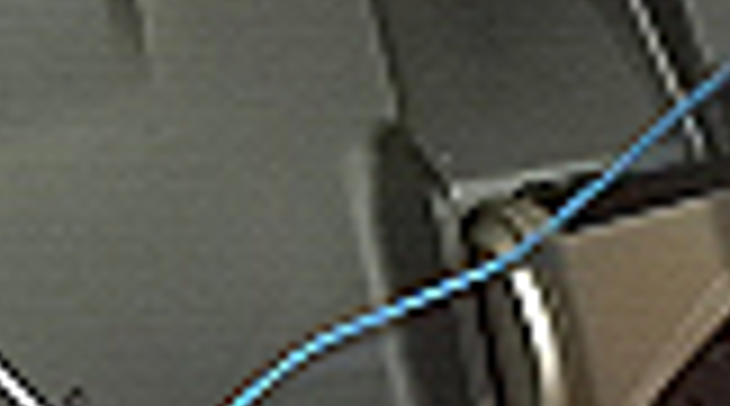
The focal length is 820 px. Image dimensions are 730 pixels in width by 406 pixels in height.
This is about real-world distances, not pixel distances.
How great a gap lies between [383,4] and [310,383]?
0.766 ft

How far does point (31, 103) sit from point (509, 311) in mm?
248

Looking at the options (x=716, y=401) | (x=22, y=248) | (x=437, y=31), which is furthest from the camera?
(x=437, y=31)

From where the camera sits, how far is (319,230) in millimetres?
402

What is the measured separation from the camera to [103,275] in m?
0.388

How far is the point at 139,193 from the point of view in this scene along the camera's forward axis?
0.398 metres

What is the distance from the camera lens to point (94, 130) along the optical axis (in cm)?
40.3

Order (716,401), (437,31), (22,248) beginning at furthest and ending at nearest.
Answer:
(437,31), (22,248), (716,401)

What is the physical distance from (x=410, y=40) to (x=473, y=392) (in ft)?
0.728

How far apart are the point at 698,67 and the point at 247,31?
0.901ft

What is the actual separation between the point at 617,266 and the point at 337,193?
148 mm

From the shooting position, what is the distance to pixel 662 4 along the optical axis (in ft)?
1.663

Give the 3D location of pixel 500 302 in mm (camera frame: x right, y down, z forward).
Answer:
(59, 43, 357)

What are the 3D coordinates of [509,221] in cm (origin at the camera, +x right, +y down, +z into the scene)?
(6.6, 0.8, 37.4)

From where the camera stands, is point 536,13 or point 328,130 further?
point 536,13

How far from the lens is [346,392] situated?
1.254 feet

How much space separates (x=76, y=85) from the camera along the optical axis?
0.406 meters

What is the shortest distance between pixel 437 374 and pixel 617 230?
0.110m

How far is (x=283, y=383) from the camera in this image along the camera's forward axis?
38.1cm

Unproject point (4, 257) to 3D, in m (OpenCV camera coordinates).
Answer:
(-0.166, 0.025, 0.384)

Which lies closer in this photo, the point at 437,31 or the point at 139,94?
the point at 139,94

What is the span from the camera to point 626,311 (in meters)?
0.312

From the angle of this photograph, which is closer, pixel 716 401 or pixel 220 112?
pixel 716 401
